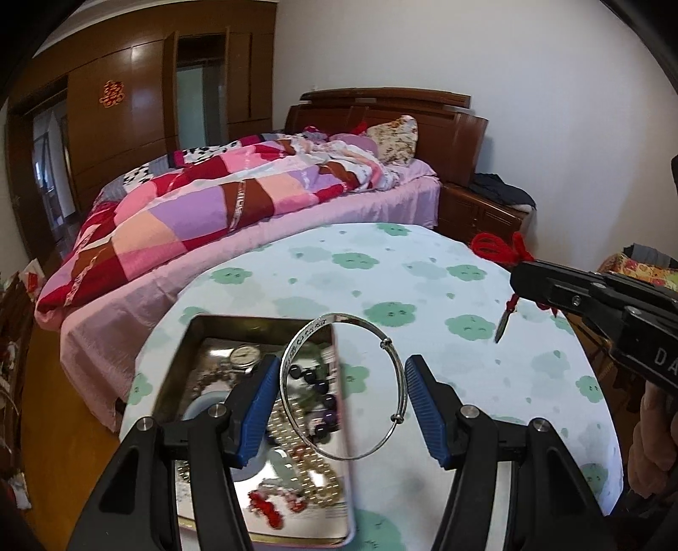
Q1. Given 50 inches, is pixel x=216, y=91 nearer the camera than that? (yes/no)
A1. no

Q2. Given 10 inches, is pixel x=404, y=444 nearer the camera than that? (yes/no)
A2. yes

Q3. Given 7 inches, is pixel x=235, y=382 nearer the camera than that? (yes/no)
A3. no

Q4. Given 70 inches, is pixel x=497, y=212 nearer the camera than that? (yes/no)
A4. yes

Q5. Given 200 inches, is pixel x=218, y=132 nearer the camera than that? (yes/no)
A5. yes

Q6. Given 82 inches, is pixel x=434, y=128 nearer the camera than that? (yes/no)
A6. yes

